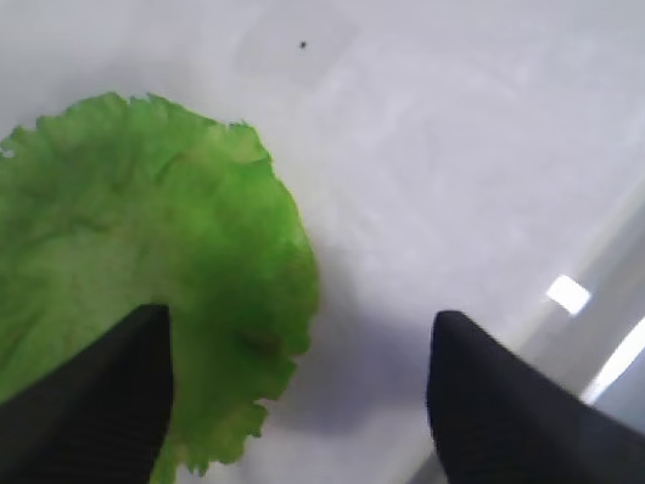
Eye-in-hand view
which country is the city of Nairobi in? Nairobi is in Kenya.
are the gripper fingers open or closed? They're open, with a wide gap between them.
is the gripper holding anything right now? No, the two dark fingers are apart with nothing clamped between them.
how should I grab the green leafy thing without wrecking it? Pinch it lightly near an edge and lift slowly, since a thin leaf like that can tear or crumple.
quick check: the surface at (282,129) or the surface at (540,415) closer to cam? the surface at (540,415)
